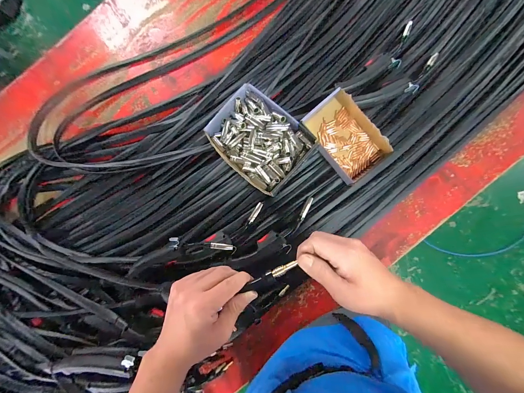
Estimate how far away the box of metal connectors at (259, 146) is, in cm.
60.8
